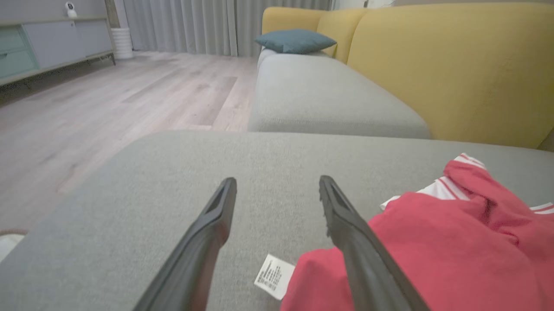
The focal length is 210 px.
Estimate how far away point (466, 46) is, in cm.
58.1
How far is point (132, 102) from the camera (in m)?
1.517
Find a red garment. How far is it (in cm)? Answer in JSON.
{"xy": [470, 246], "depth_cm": 18.0}
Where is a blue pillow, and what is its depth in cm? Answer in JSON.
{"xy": [295, 41], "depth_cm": 152.8}
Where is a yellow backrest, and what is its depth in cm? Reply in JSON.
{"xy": [458, 57], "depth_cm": 60.3}
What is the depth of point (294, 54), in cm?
151.5
